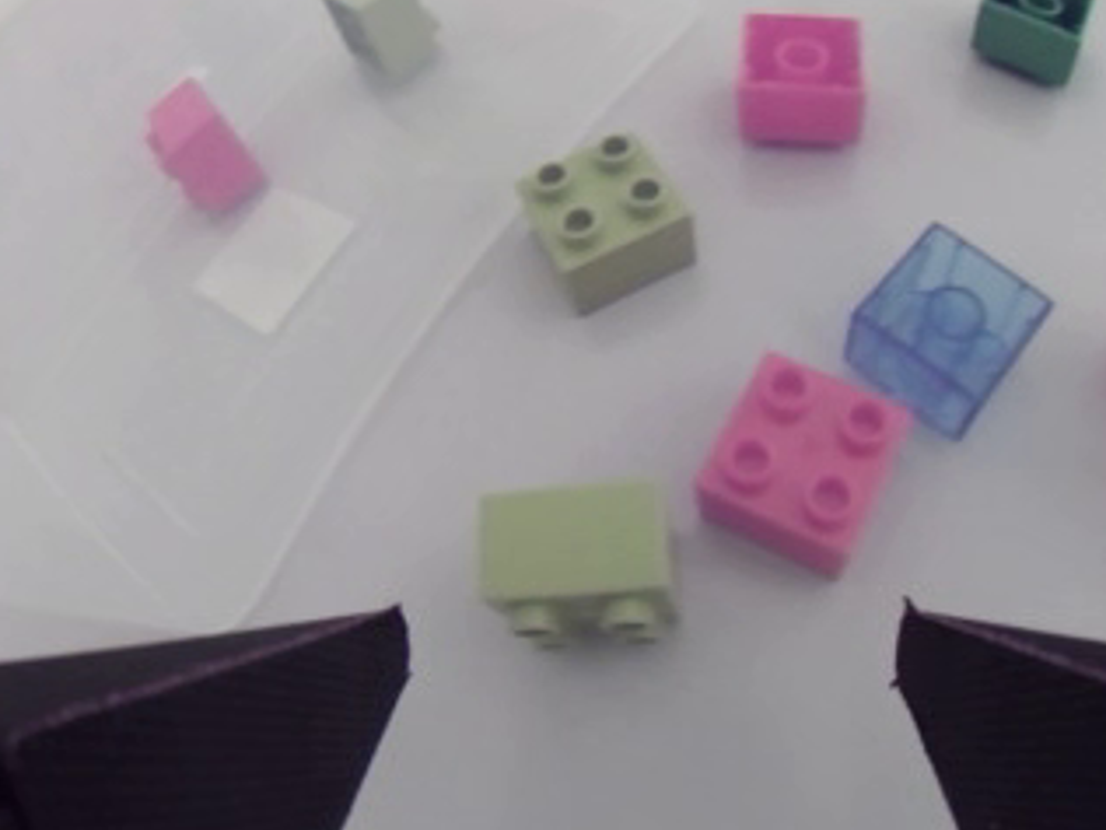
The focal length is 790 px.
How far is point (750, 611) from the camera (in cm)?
15.2
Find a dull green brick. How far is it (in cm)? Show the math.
Pixel: (579, 572)
Edges: (480, 573), (671, 559)
Apparent size = √((671 − 480)² + (573 − 559)²) = 192 px
Real size ≈ 3.2 cm
Distance = focal length × real size ÷ apparent size = 790 × 3.2 ÷ 192 = 13.2 cm
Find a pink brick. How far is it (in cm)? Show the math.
Pixel: (796, 467)
Edges: (724, 425), (877, 496)
Apparent size = √((877 − 724)² + (496 − 425)²) = 169 px
Real size ≈ 3.1 cm
Distance = focal length × real size ÷ apparent size = 790 × 3.1 ÷ 169 = 14.5 cm
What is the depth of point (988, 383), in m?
0.141
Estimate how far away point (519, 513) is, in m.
0.132
